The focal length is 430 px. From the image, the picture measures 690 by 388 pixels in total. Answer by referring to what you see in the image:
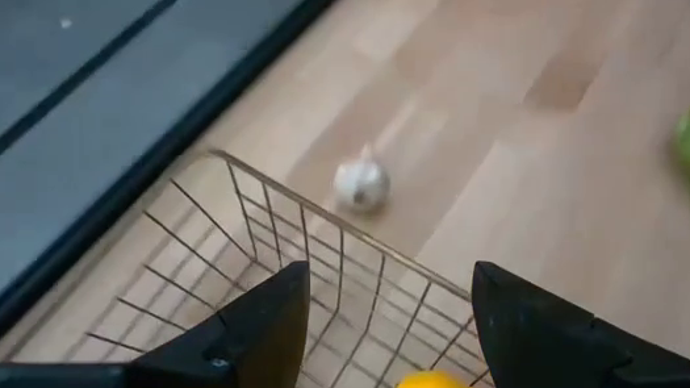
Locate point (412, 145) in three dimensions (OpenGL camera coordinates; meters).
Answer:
(0.063, 0.045, -0.400)

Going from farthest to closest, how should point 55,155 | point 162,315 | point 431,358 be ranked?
point 55,155 > point 162,315 > point 431,358

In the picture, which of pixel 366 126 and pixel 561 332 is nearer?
pixel 561 332

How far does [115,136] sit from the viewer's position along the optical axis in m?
1.420

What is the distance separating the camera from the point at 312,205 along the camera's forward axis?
0.777 ft

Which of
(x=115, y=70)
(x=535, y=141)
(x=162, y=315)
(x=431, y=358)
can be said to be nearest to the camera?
(x=431, y=358)

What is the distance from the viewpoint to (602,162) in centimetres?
37.3

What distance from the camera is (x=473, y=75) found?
43.0 centimetres

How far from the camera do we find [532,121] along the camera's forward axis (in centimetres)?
39.9

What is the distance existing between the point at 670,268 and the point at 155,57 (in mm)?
1666

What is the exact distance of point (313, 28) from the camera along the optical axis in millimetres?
478

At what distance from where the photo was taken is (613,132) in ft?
1.265

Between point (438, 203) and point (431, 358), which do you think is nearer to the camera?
point (431, 358)

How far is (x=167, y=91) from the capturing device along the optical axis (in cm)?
149.7

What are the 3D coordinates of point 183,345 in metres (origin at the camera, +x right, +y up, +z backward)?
(-0.024, -0.023, -0.064)

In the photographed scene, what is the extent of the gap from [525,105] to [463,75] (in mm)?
68

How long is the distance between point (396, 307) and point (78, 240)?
0.281 m

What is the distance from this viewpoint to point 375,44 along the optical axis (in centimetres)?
46.0

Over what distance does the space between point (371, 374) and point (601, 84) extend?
0.348 meters

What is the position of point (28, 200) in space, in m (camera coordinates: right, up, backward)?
(-0.996, -0.021, -1.353)

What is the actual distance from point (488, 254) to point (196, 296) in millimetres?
243

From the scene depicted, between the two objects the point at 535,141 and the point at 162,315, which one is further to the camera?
the point at 535,141

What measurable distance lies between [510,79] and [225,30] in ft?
4.655
